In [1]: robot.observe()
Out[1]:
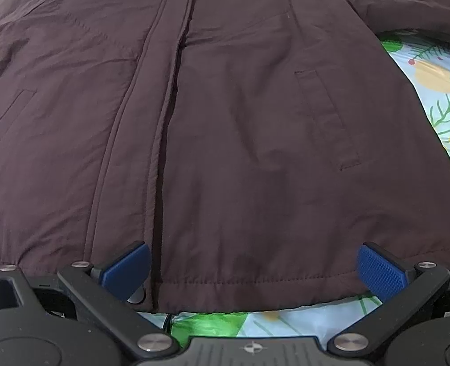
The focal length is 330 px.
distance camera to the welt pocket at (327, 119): 13.0 inches.
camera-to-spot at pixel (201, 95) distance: 14.1 inches.
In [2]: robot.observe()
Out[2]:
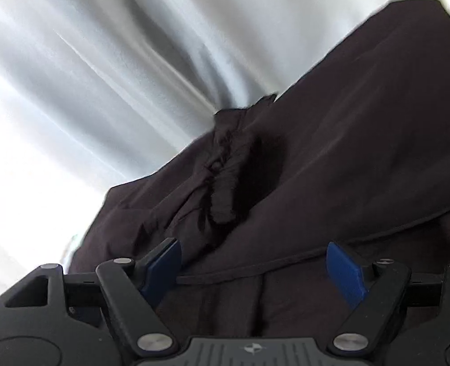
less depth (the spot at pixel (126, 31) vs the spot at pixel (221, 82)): The spot at pixel (126, 31).
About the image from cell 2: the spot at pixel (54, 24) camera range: 18.4 inches.
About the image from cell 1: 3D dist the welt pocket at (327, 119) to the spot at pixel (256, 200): 4.9 inches.
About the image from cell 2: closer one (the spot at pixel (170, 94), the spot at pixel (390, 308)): The spot at pixel (390, 308).
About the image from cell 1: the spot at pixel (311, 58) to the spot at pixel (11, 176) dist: 15.1 inches.
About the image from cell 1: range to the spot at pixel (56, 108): 13.9 inches.
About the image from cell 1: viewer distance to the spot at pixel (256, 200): 10.9 inches.
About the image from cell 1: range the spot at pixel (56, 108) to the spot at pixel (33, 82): 3.3 inches.
